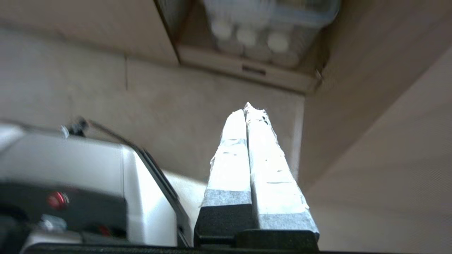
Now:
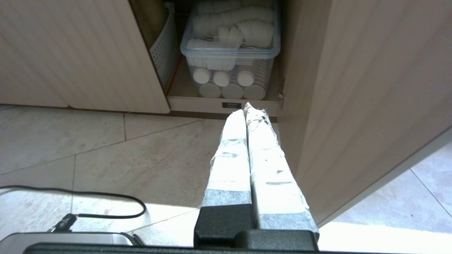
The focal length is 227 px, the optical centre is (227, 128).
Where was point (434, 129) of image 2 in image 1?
out of view
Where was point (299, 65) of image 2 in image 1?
[360, 60]
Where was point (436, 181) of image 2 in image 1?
out of view
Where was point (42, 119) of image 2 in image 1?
[32, 43]
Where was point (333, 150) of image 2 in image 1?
[375, 230]
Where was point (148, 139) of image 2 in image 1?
[152, 91]
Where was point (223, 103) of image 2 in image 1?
[243, 65]
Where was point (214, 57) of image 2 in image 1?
[242, 10]
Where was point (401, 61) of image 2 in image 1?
out of view
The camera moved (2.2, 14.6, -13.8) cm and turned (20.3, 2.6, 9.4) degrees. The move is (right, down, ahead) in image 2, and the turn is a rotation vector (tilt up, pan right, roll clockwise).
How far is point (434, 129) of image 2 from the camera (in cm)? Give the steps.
Match in image 1: out of view, so can't triangulate
Estimated depth ≈ 17.7 cm
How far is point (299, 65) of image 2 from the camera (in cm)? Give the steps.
Match in image 1: (360, 60)
Lens distortion: small
With the camera's turn undone = (360, 60) rotated by (-20.3, -2.6, -9.4) degrees = (334, 124)
Parallax in y = 124 - 65 = 59 px
Pixels from centre = 124 - 128 = -4 px
Depth = (focal length · move down - pixels from centre · move ahead) / parallax = (227 · 14.6 - (-4) · (-13.8)) / 59 = (3314.2 - 55.2) / 59 = 3259 / 59 = 55.2 cm
